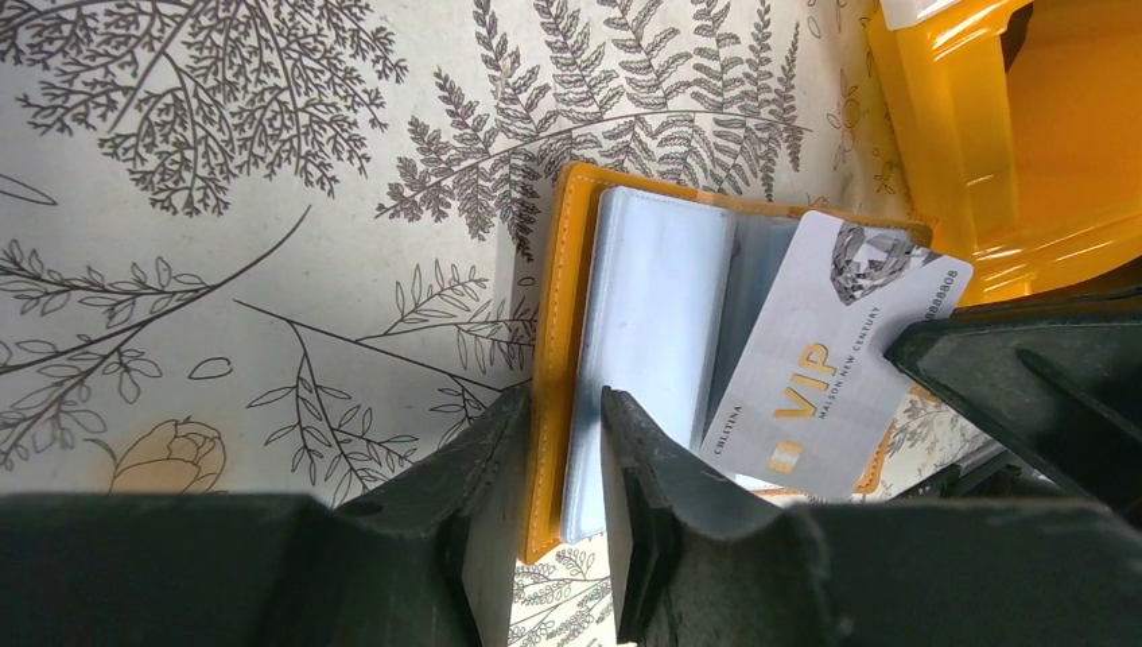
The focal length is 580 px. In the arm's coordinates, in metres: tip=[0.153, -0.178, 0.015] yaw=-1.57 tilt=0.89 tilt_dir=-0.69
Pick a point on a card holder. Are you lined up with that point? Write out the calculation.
Card holder: at (647, 324)
Going straight down, the gripper lands at: (565, 402)
Error right in the image ≈ 0.023 m
Error up in the image ≈ 0.018 m
Image right, in the arm's axes = (cos(yaw), sin(yaw)) = (cos(-1.57), sin(-1.57)) = (0.001, -1.000)
Image up, in the arm's axes = (-sin(yaw), cos(yaw)) = (1.000, 0.001)
Move = error right × image right + error up × image up = 0.023 × (0.001, -1.000) + 0.018 × (1.000, 0.001) = (0.018, -0.023) m
Goal = tip + move = (0.153, -0.178) + (0.018, -0.023) = (0.171, -0.201) m
Distance to move = √(0.018² + (-0.023)²) = 0.029 m
Lined up (within 0.02 m)? 0.029 ≥ 0.02, so no
